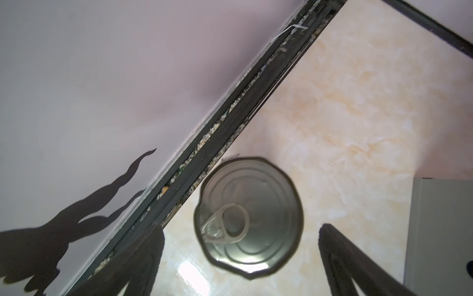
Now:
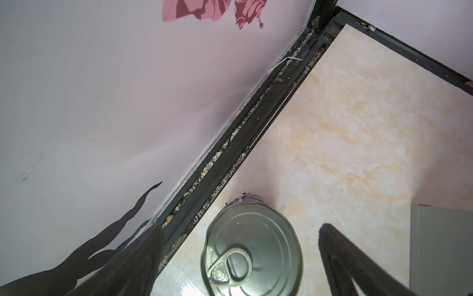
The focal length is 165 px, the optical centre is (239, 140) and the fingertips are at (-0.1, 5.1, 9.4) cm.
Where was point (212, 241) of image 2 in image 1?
[207, 198]
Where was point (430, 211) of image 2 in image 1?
[433, 184]
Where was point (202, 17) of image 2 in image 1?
out of view
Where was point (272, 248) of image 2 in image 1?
[270, 208]
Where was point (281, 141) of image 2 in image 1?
[283, 111]
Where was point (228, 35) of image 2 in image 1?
out of view
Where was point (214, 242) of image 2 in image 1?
[208, 199]
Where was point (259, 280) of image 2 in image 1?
[256, 237]
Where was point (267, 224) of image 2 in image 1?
[267, 181]
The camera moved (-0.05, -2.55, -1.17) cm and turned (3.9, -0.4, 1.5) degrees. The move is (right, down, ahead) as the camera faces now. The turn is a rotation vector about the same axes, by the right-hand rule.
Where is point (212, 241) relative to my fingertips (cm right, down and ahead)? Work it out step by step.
In image 1: (207, 198)
Lens distortion: small, but non-square pixels can throw off triangulation
Depth by eye ≈ 12.3 cm
Right of the camera ≈ -2.0 cm
Down from the camera ≈ 7.0 cm
Offset = (right, down, depth) - fingertips = (-2.0, 7.0, 12.3) - (-0.1, 5.1, 9.4) = (-1.9, 1.9, 2.9) cm
Between the fingers? no
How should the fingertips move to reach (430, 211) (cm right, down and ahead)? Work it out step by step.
In image 1: (433, 184)
Lens distortion: small, but non-square pixels can throw off triangulation
Depth by eye ≈ 19.4 cm
Right of the camera ≈ 22.6 cm
Down from the camera ≈ 7.8 cm
Offset = (right, down, depth) - fingertips = (22.6, 7.8, 19.4) - (-0.1, 5.1, 9.4) = (22.7, 2.7, 10.0) cm
Between the fingers? no
